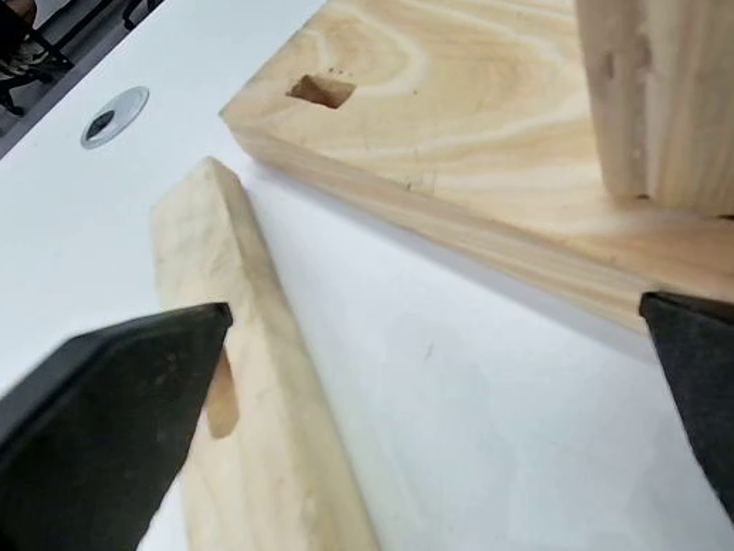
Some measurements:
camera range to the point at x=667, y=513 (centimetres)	9.6
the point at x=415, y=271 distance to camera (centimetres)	16.4
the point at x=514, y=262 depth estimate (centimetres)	13.0
